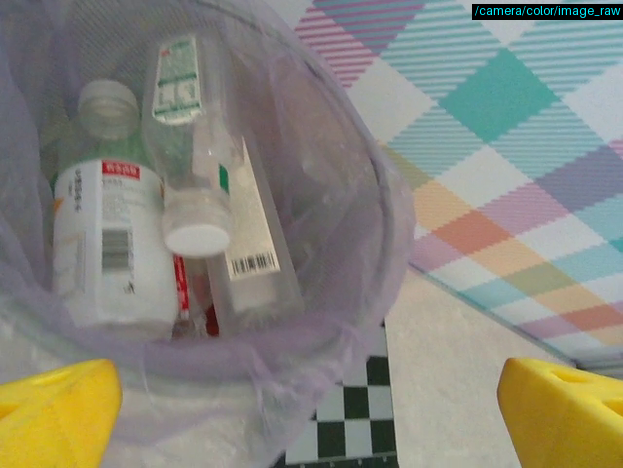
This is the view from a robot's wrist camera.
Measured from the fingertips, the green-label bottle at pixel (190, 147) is 18.9cm away.
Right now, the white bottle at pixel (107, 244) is 16.2cm from the gripper tips.
